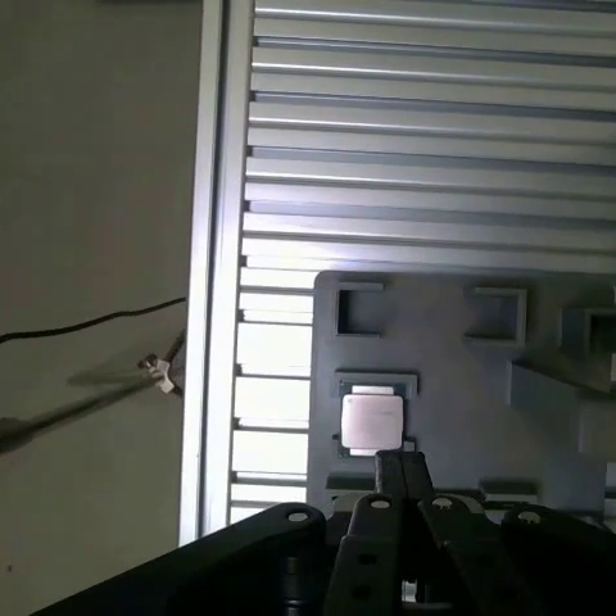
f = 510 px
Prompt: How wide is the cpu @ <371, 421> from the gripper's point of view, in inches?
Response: ~1.7 in.

